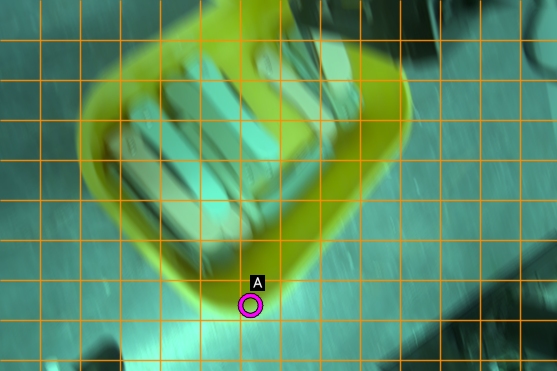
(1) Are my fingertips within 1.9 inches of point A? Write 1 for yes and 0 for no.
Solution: 0
